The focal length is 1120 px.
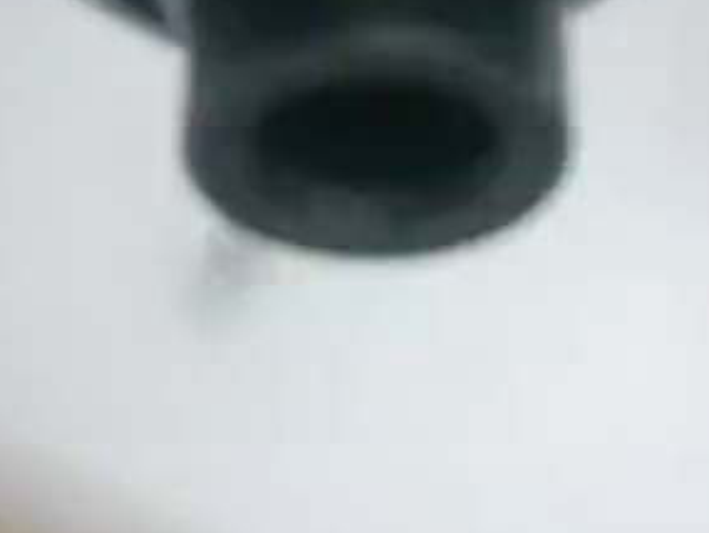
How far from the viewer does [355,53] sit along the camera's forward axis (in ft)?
0.31

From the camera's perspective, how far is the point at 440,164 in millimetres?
116

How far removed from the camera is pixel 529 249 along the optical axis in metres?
0.34

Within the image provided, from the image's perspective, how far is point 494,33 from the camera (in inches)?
3.87

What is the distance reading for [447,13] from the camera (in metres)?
0.10

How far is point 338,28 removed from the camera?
95 mm

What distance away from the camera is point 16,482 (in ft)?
1.01

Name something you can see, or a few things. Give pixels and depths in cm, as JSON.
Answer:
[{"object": "sleeve", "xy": [378, 147], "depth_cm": 11.7}]
